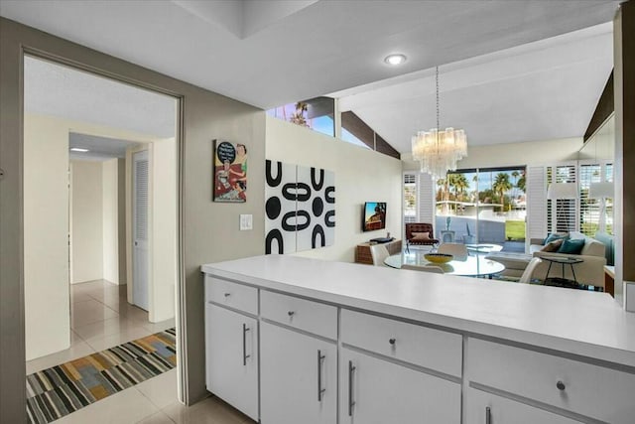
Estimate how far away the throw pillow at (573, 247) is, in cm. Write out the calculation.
Edge pixels: (560, 245), (584, 247)
Actual size ~ 32.6 cm
Size in pixels = sqrt((584 - 560)**2 + (247 - 245)**2) = 24 px
Focal length ~ 310 px
Distance from the camera = focal length * actual size / size in pixels = 310 * 32.6 / 24 = 421.1 cm
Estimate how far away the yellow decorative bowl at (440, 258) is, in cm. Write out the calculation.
Edge pixels: (424, 256), (452, 259)
Actual size ~ 30.6 cm
Size in pixels = sqrt((452 - 424)**2 + (259 - 256)**2) = 28 px
Distance from the camera = focal length * actual size / size in pixels = 310 * 30.6 / 28 = 338.8 cm
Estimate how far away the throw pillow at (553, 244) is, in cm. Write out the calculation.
Edge pixels: (540, 250), (562, 243)
Actual size ~ 34.6 cm
Size in pixels = sqrt((562 - 540)**2 + (250 - 243)**2) = 23 px
Distance from the camera = focal length * actual size / size in pixels = 310 * 34.6 / 23 = 466.3 cm
